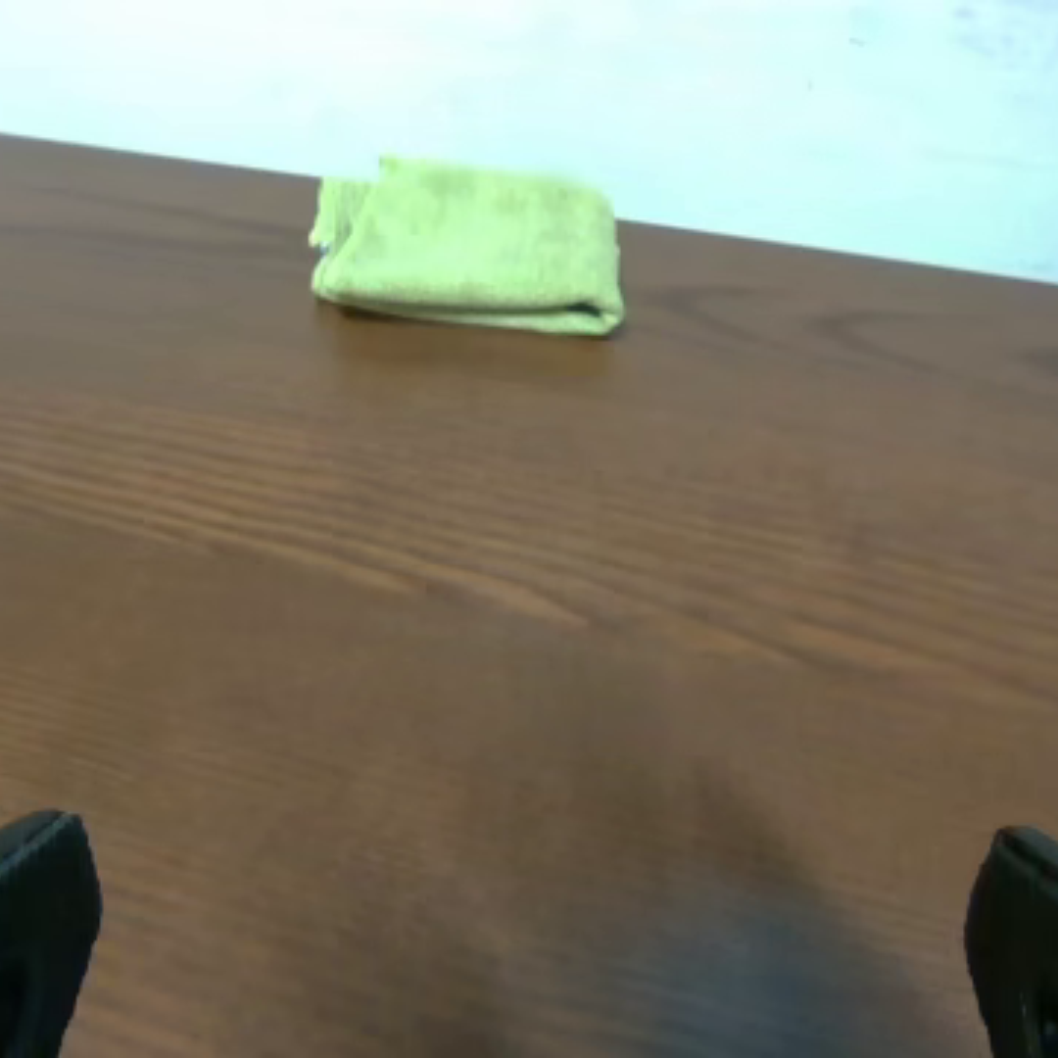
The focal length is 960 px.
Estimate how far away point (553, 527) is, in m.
0.363
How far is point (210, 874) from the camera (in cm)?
24.8
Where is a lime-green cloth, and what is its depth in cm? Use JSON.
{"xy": [456, 245], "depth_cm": 47.0}
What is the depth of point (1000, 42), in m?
0.532
